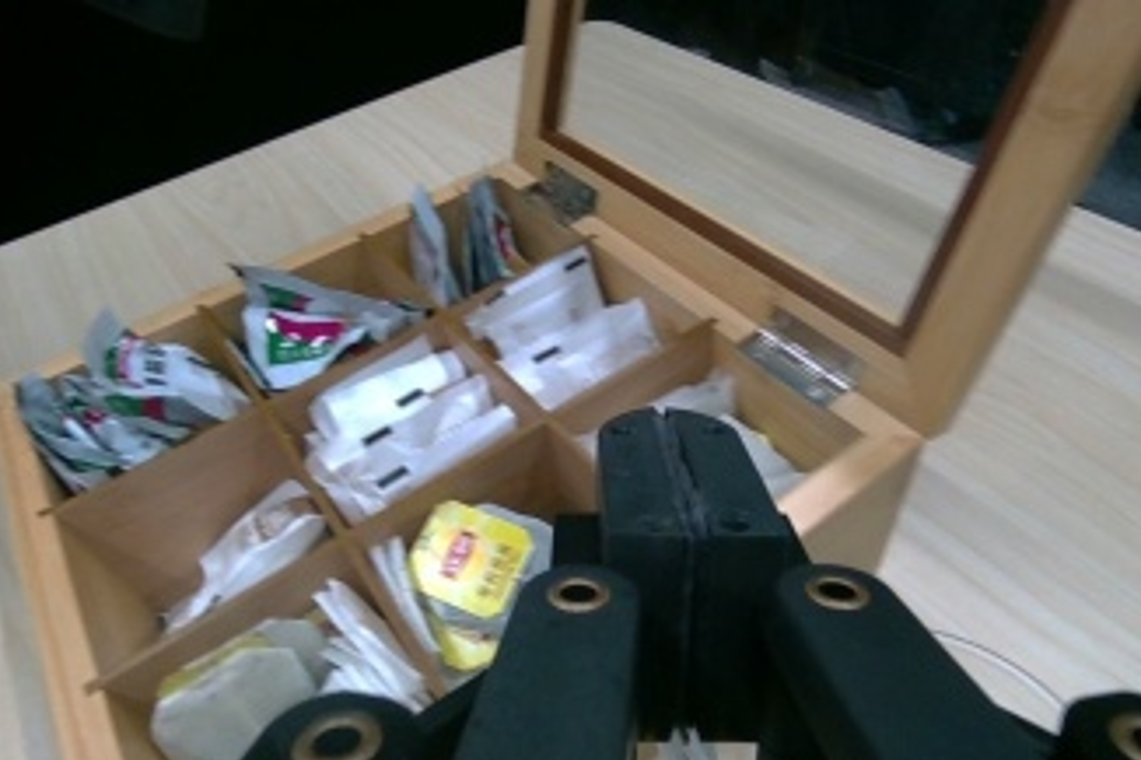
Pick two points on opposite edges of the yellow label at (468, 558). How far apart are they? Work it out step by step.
Real size: about 2.7 cm
Opposite edges: (450, 605), (485, 518)
Apparent size = sqrt((485 - 450)^2 + (605 - 518)^2) = 94 px
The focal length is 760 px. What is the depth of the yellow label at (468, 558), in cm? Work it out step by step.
Distance = focal length * real size / apparent size = 760 * 2.7 / 94 = 21.8 cm
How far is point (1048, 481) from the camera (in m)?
0.296
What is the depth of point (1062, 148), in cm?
17.6
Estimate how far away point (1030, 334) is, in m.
0.352
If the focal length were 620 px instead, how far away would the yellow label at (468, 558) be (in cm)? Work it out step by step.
Distance = focal length * real size / apparent size = 620 * 2.7 / 94 = 17.8 cm
